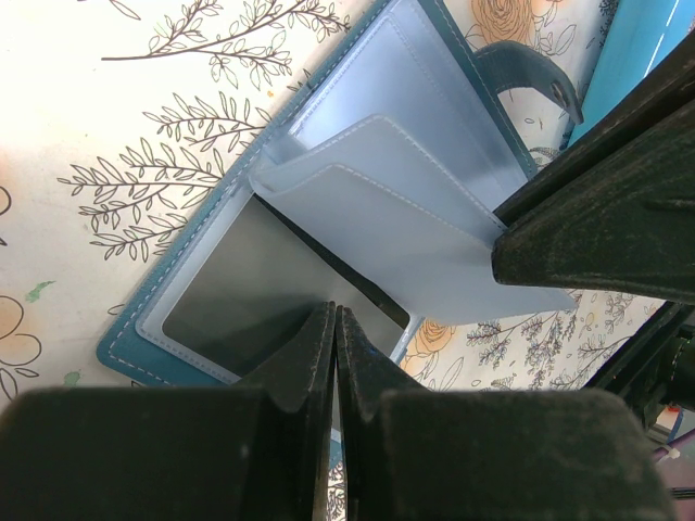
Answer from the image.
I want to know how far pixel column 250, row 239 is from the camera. It's 13.6 cm away.
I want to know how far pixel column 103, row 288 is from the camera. It's 11.7 cm away.
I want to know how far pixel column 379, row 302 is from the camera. It's 16.6 cm away.
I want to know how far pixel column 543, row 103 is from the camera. It's 20.5 cm away.
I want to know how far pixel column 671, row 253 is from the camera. It's 9.6 cm away.
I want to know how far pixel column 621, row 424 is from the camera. It's 3.2 cm away.
